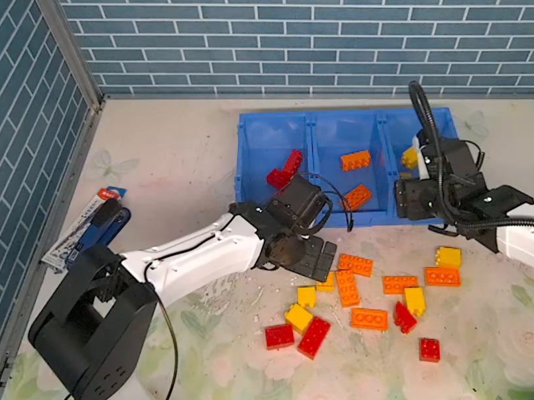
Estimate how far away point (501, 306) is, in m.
0.90
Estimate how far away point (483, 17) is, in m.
1.10
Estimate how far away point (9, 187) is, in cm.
92.7
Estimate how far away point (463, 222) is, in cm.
64.1
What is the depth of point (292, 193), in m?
0.71
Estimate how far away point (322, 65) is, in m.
1.22
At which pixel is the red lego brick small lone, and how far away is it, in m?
(428, 350), 0.836 m
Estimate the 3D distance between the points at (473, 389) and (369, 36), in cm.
74.7
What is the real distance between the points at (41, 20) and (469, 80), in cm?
101.7
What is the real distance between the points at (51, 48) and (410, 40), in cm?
81.7
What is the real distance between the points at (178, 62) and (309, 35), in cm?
33.3
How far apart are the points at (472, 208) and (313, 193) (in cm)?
22.0
